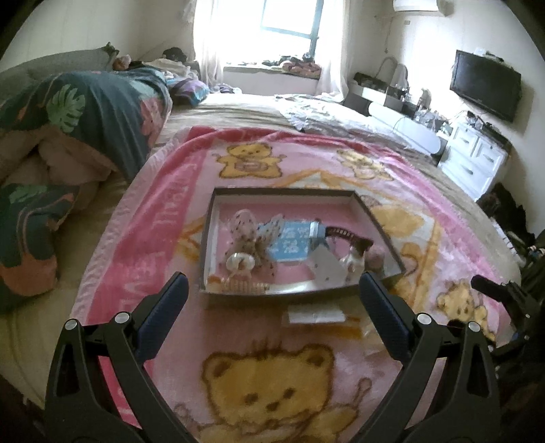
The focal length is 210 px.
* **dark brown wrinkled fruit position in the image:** Not in view
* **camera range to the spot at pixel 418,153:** 913mm
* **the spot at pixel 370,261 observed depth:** 305mm
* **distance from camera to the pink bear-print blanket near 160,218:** 361mm
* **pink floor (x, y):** Not in this picture
